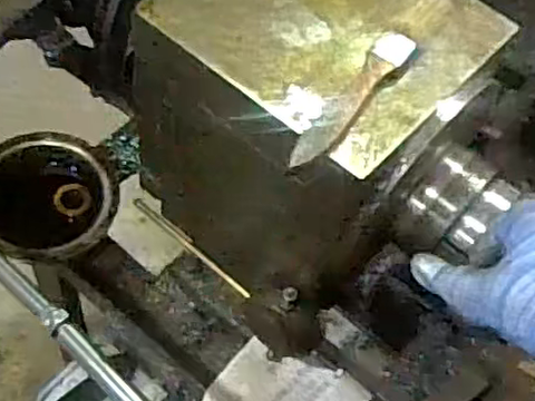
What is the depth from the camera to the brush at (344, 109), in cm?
39.5
